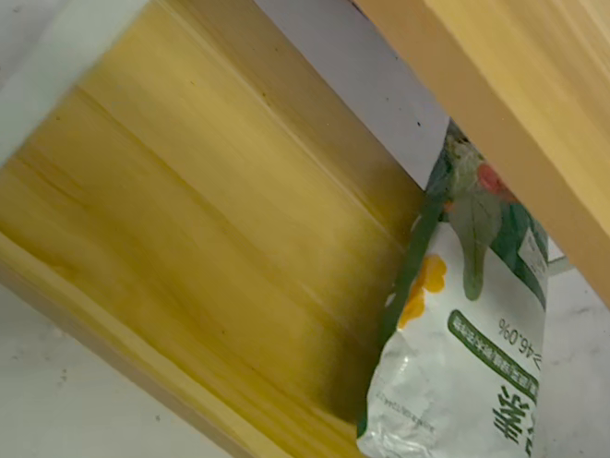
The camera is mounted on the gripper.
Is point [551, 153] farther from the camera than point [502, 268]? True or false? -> False.
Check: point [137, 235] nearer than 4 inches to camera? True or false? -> False.
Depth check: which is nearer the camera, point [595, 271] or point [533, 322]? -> Point [595, 271] is closer to the camera.
